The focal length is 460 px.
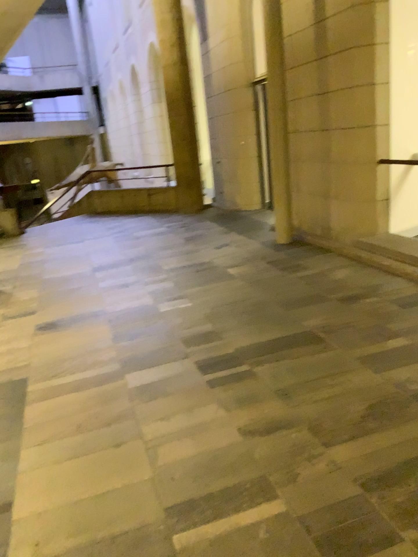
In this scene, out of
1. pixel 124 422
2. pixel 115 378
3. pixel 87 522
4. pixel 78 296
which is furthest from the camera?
pixel 78 296

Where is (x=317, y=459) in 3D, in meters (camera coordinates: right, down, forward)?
(0.48, 0.82, 2.03)

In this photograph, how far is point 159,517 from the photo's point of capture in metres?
1.82

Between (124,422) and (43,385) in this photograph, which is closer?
(124,422)

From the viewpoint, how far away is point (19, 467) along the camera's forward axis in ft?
7.31

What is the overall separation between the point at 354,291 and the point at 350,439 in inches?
77.6

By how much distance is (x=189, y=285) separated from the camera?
4.59 m

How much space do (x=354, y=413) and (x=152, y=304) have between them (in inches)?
90.7

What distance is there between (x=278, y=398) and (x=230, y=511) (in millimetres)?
824

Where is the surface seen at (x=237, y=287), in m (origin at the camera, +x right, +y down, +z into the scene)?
(0.28, 0.14, 4.37)

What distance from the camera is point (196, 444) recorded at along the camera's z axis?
223 cm

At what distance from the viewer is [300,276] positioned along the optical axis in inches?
175

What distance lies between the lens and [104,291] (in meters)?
4.70

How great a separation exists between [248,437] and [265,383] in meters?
0.52

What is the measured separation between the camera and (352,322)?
11.0 ft

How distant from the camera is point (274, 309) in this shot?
12.4 ft

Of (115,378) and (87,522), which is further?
(115,378)

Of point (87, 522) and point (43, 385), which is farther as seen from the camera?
point (43, 385)

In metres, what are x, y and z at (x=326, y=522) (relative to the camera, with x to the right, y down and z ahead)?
(0.44, 0.92, 1.71)

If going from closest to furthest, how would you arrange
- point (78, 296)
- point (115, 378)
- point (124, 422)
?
point (124, 422) < point (115, 378) < point (78, 296)

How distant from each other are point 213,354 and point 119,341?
0.80 metres

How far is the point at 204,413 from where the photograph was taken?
2.48 meters

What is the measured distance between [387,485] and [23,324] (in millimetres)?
3253
